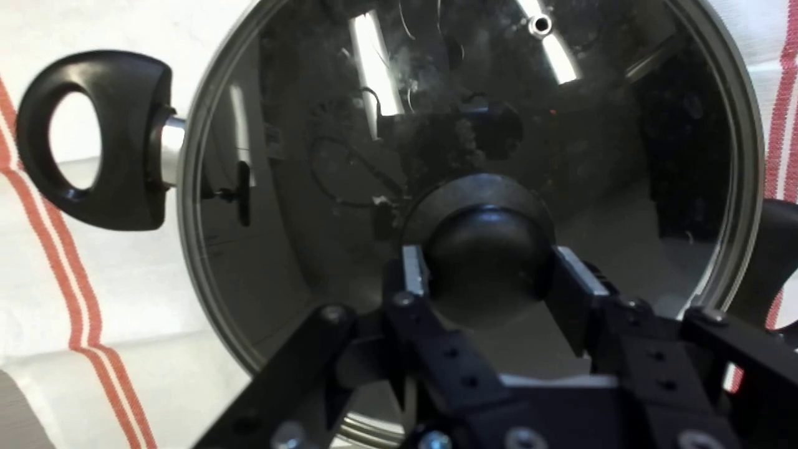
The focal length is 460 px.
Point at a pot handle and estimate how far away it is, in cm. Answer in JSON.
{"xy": [118, 211], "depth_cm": 22.7}
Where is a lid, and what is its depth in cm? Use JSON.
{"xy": [311, 186], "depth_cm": 20.9}
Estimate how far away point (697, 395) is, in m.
0.086
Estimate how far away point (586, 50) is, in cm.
19.3
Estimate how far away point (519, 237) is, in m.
0.163
